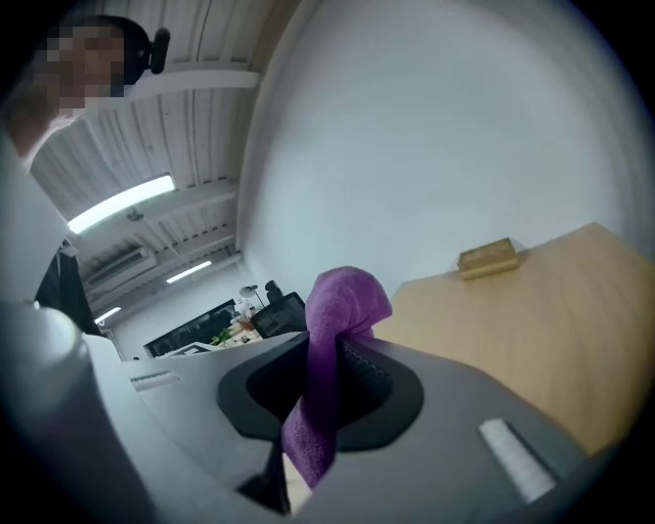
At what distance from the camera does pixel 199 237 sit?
2691mm

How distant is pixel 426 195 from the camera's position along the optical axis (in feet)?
1.91

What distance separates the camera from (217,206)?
2.31 meters

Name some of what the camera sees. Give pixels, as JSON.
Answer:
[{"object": "purple cloth", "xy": [343, 298]}]

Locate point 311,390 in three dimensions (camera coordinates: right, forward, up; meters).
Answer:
(-0.010, 0.083, -0.089)

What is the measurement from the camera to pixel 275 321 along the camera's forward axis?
1.13 m

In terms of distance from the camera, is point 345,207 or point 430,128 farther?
point 345,207

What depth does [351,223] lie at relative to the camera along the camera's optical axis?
93.5 cm

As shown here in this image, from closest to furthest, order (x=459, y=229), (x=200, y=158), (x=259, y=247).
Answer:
(x=459, y=229) → (x=200, y=158) → (x=259, y=247)

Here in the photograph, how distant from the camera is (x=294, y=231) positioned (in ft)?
4.62

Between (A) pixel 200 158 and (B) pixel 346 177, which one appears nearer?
(B) pixel 346 177

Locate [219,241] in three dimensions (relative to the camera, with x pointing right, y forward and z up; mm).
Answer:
(-2284, 2927, 323)

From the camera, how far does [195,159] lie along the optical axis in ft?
4.19

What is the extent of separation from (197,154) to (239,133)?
0.54 m

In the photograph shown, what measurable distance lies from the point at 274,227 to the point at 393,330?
4.980 feet

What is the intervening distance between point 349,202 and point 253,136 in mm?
1165

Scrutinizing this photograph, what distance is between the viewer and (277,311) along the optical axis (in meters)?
1.16

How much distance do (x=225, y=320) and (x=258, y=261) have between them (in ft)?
6.85
